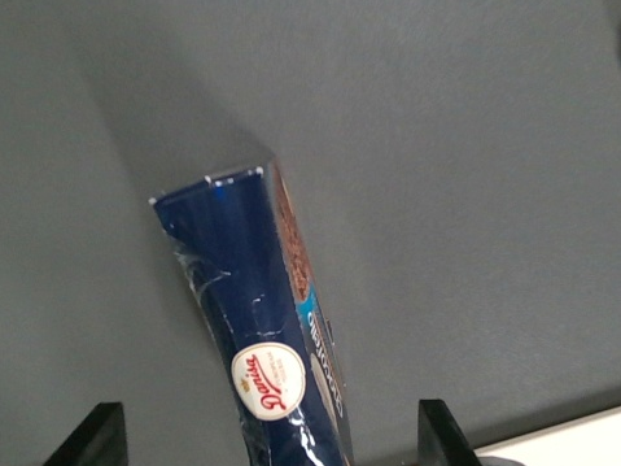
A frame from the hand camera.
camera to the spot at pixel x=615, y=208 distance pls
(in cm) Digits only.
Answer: 27.3
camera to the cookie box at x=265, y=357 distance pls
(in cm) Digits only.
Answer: 16.2
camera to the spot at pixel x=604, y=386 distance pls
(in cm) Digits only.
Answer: 29.7
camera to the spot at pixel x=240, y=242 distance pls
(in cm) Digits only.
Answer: 15.5
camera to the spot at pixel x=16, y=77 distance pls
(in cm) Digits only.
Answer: 25.5
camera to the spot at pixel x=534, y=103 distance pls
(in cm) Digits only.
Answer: 26.0
